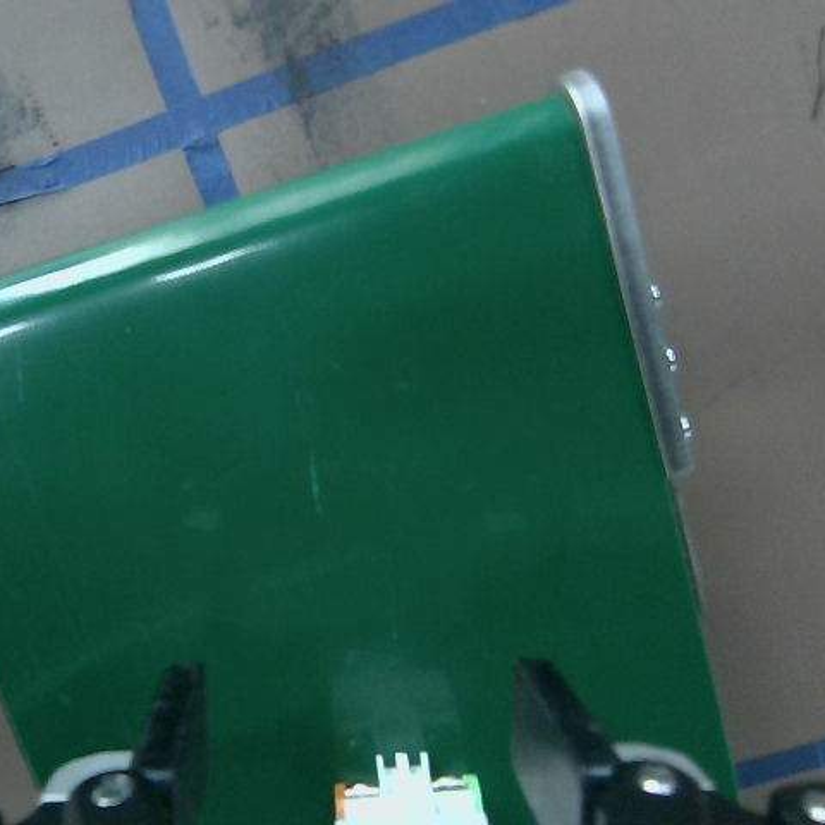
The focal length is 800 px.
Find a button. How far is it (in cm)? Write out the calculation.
Position in the image: (404, 786)
Opposite edges: (344, 788), (478, 788)
Span in the image = 478 − 344 = 134 px
Physical span ≈ 2.9 cm
Distance from the camera = focal length × physical span / span in the image = 800 × 2.9 / 134 = 17.3 cm
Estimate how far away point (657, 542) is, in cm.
16.4
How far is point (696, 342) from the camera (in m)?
0.23
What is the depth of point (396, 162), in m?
0.16
